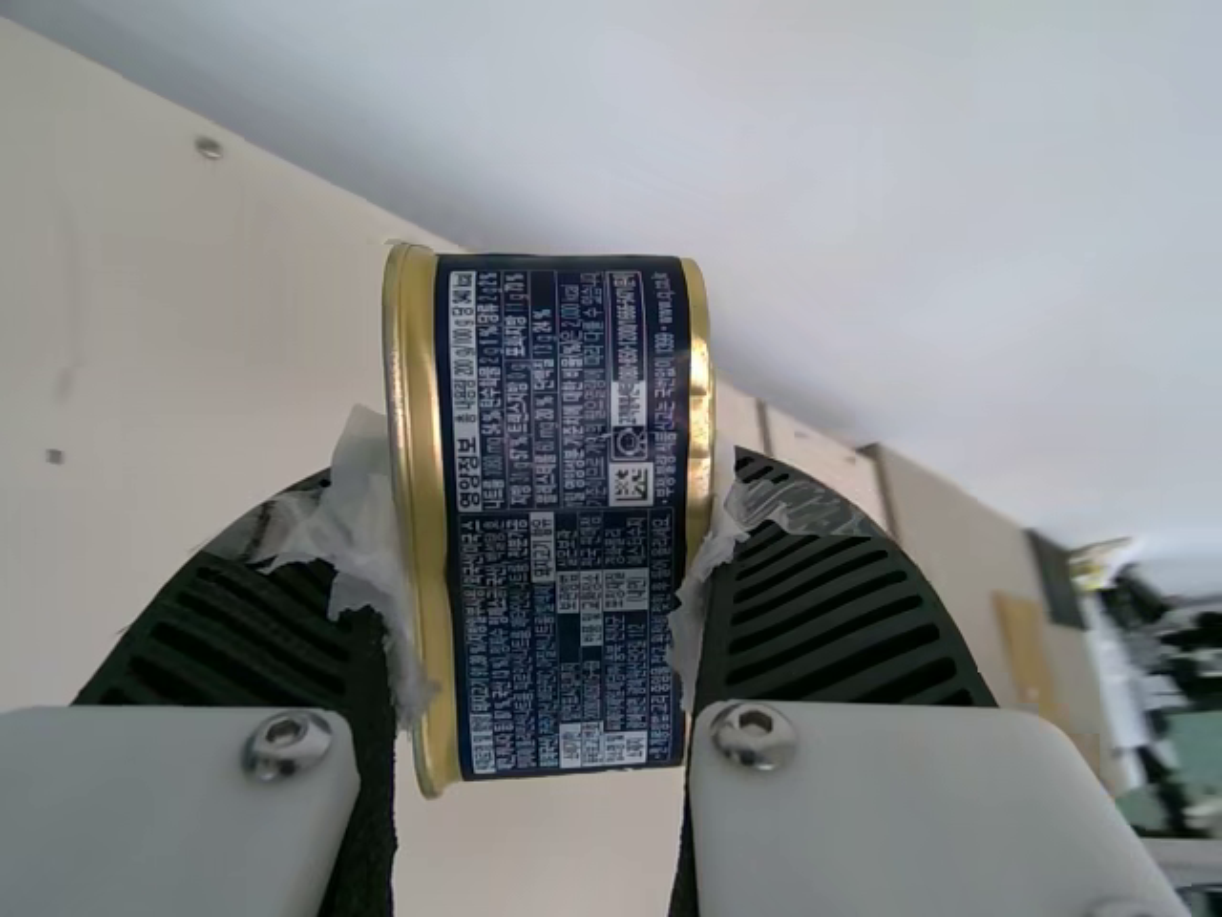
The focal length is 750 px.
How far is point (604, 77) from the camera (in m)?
0.488
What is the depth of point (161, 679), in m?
0.080
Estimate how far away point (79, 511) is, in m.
0.335
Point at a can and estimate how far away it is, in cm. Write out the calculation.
Position in the image: (564, 518)
Edges: (402, 521), (708, 497)
Size in pixels = √((708 − 402)² + (521 − 497)²) = 307 px
Actual size ≈ 4.4 cm
Distance from the camera = focal length × actual size ÷ size in pixels = 750 × 4.4 ÷ 307 = 10.7 cm
